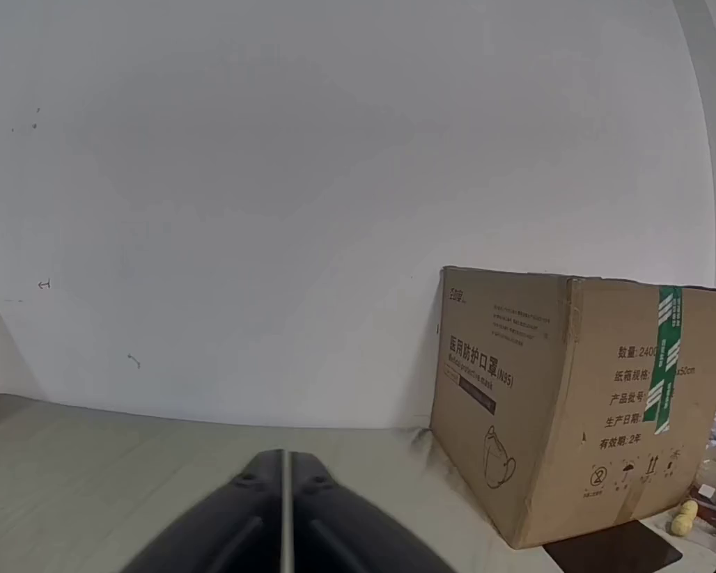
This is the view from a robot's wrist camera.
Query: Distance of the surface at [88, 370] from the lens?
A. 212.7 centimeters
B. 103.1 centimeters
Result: B.
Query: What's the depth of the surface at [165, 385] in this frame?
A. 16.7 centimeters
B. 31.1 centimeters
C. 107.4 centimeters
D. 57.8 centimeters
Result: C.
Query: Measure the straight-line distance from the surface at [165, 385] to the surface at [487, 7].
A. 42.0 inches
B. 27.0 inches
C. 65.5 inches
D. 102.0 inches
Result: C.
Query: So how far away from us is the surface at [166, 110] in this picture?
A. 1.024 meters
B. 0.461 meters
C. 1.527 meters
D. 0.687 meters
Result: A.
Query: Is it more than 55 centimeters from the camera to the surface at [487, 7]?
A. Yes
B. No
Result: A.
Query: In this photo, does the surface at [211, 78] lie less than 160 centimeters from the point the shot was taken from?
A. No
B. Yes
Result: B.
